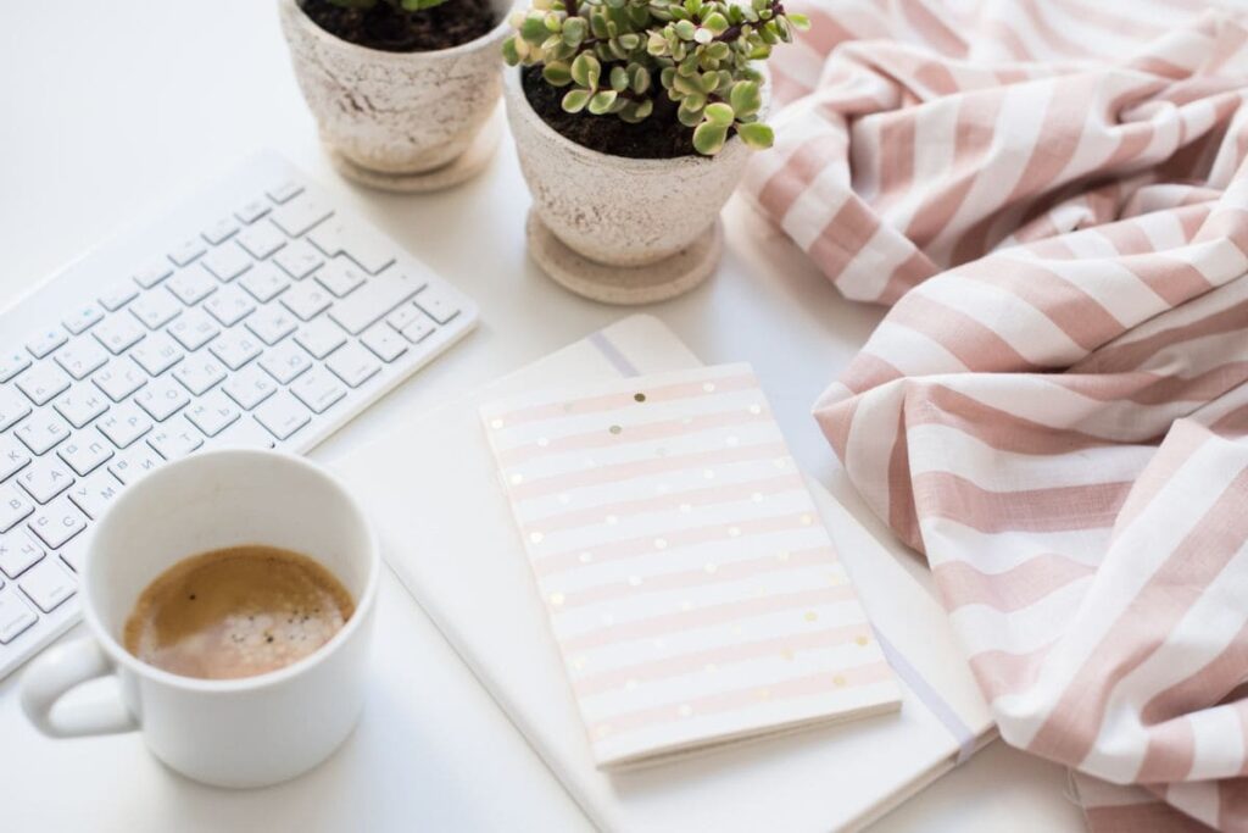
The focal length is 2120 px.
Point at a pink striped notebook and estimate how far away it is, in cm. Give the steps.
Pixel: (683, 564)
Edges: (563, 392), (795, 728)
Apparent span = sqrt((795 - 563)^2 + (728 - 392)^2) = 408 px
Real span ≈ 13.9 cm
Depth = focal length * real span / apparent span = 2120 * 13.9 / 408 = 72.2 cm
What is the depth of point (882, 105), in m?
0.854
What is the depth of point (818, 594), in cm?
71.7
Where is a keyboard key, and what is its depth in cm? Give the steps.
Pixel: (374, 301)
Edges: (336, 321), (419, 278)
Apparent span = sqrt((419 - 336)^2 + (321 - 278)^2) = 93 px
Real span ≈ 3.5 cm
Depth = focal length * real span / apparent span = 2120 * 3.5 / 93 = 79.8 cm
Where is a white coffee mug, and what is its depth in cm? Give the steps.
Pixel: (218, 709)
Edges: (156, 756), (294, 459)
Apparent span = sqrt((294 - 156)^2 + (756 - 459)^2) = 327 px
Real span ≈ 10.2 cm
Depth = focal length * real span / apparent span = 2120 * 10.2 / 327 = 66.1 cm
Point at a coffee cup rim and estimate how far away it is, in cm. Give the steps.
Pixel: (238, 681)
Edges: (83, 614), (377, 543)
Apparent span = sqrt((377 - 83)^2 + (614 - 543)^2) = 302 px
Real span ≈ 9.0 cm
Depth = focal length * real span / apparent span = 2120 * 9.0 / 302 = 63.2 cm
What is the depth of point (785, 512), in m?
0.738
